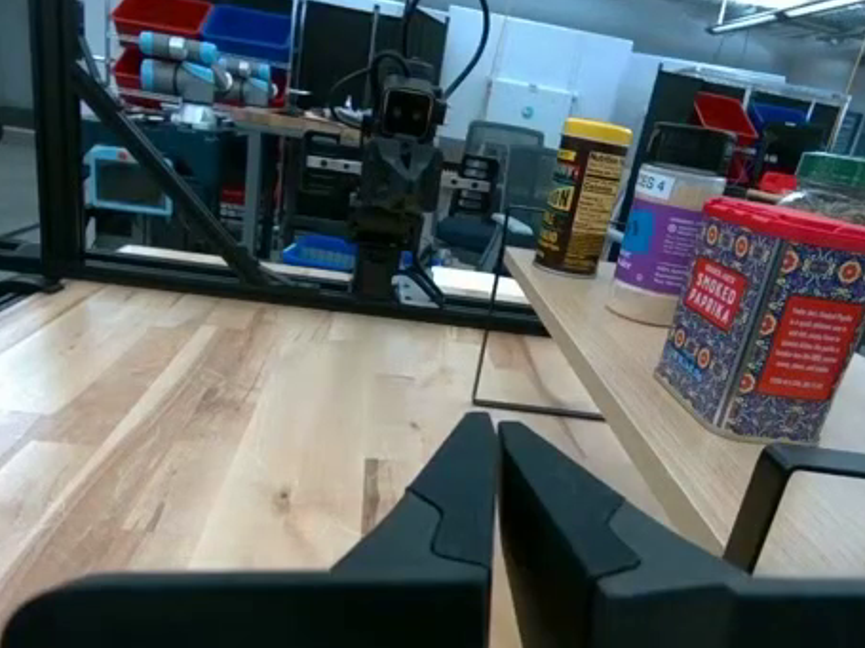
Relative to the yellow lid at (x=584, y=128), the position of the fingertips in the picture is lower.
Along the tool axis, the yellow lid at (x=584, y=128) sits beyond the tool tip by 14 in.
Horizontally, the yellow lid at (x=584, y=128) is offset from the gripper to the right.
